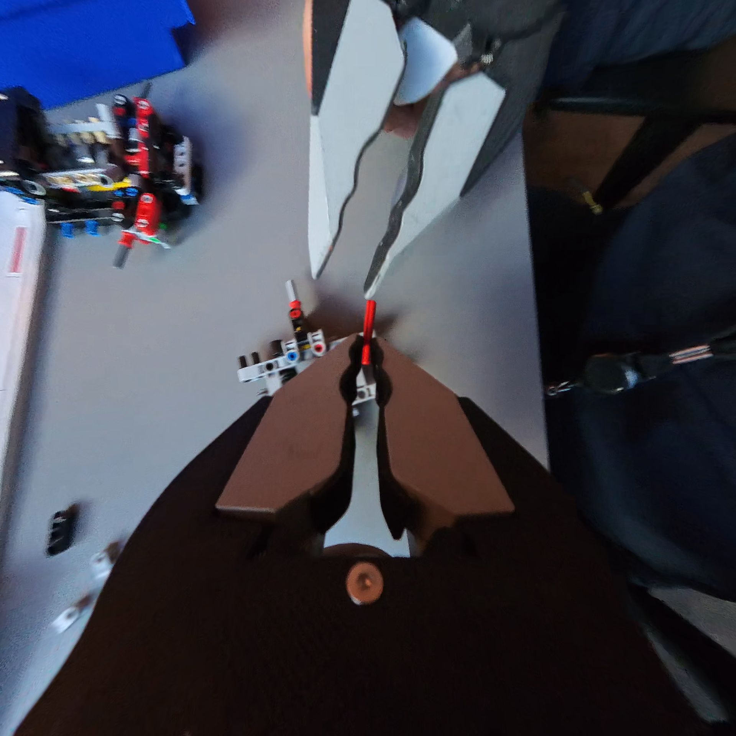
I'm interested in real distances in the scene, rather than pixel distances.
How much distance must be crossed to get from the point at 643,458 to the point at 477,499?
212 mm

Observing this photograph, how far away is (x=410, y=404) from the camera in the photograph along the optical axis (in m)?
0.093

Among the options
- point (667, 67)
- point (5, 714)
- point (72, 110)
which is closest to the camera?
point (5, 714)

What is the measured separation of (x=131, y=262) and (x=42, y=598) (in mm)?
207

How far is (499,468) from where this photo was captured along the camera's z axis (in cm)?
7.3

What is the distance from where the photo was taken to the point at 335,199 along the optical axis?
0.134m

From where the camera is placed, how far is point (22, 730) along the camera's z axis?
40 millimetres

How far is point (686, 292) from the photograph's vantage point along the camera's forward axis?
0.624 feet

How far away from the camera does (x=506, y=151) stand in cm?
22.9

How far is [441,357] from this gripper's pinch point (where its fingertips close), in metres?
0.074

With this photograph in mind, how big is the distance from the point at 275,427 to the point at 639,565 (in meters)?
0.364

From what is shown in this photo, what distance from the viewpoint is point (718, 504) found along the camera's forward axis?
0.584 feet

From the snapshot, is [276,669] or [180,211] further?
[180,211]

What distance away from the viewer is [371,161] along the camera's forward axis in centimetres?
22.4

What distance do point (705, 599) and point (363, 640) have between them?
1200 millimetres

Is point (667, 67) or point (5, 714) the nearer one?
point (5, 714)

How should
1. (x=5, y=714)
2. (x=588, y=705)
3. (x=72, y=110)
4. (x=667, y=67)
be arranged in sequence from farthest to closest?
1. (x=667, y=67)
2. (x=72, y=110)
3. (x=5, y=714)
4. (x=588, y=705)

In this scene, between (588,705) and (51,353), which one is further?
(51,353)

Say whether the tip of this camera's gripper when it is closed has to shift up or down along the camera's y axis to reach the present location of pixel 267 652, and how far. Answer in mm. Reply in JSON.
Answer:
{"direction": "down", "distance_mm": 54}

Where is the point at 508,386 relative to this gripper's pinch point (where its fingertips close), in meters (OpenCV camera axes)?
(0.094, 0.027, 0.053)

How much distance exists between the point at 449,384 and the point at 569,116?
134.0 cm

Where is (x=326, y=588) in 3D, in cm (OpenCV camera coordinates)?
(-0.7, 3.5, 4.9)

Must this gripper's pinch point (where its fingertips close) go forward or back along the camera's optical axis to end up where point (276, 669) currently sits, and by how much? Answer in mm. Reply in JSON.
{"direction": "back", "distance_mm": 111}

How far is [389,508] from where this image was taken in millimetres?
75

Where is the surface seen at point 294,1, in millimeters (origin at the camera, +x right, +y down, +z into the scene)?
(-57, -285, 241)

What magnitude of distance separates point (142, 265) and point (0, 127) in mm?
86

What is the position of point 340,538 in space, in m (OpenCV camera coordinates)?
(-0.017, 0.104, 0.188)
